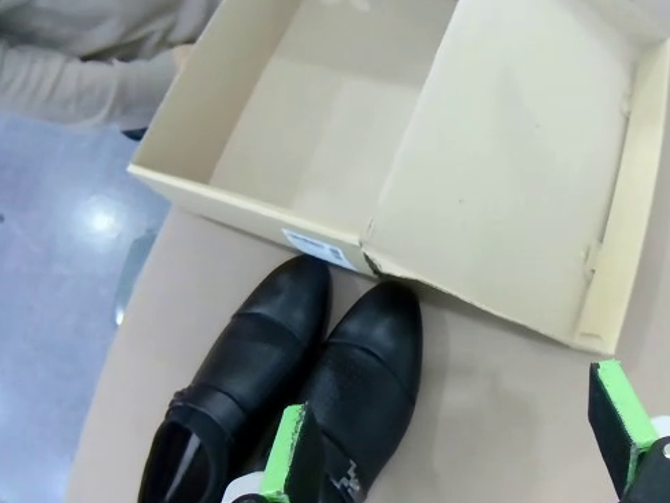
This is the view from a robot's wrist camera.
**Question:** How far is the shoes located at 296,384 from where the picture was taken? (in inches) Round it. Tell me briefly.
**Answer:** About 15 in from the camera.

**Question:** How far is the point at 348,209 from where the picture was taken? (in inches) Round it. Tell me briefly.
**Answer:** About 18 in from the camera.

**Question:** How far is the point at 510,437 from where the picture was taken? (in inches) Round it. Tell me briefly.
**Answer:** About 15 in from the camera.

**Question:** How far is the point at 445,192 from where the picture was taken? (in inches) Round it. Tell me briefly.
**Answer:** About 13 in from the camera.

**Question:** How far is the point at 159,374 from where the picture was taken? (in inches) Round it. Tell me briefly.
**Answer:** About 18 in from the camera.

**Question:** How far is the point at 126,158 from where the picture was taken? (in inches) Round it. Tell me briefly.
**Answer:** About 65 in from the camera.

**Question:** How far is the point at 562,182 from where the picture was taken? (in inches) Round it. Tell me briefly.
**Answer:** 15 in.

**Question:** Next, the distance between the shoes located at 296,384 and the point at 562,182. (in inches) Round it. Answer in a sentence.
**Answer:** The distance is about 11 in.

